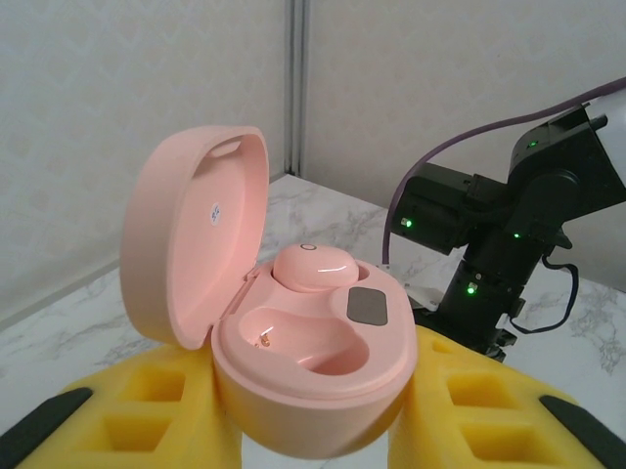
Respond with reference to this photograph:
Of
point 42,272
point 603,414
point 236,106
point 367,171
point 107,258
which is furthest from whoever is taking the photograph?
point 367,171

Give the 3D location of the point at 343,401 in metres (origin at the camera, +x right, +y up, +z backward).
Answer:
(0.006, -0.029, -0.067)

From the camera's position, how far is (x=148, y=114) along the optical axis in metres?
0.546

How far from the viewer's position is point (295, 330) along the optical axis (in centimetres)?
8.6

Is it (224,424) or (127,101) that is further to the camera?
(127,101)

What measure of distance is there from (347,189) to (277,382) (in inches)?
31.77

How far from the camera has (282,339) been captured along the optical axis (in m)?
0.085

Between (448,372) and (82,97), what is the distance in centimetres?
52.7

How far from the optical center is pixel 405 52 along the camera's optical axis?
0.660 m

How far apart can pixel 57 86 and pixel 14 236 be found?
18.6 centimetres

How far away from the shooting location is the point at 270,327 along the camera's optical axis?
8.6cm

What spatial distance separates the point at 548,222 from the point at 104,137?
0.513 metres

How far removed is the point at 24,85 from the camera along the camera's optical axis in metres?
0.407

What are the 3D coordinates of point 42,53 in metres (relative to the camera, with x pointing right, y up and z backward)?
(-0.288, 0.195, -0.409)

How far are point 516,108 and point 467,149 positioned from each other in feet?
0.327

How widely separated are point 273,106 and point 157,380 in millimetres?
768

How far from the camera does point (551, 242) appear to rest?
29.8 cm

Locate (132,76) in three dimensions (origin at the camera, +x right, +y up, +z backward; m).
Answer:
(-0.235, 0.208, -0.504)

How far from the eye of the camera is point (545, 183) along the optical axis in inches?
10.38

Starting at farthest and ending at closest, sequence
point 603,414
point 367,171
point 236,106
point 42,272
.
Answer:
1. point 367,171
2. point 236,106
3. point 42,272
4. point 603,414

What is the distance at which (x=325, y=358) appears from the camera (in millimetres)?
82

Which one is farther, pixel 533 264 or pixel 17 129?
pixel 17 129

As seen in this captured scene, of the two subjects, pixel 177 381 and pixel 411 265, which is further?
pixel 411 265
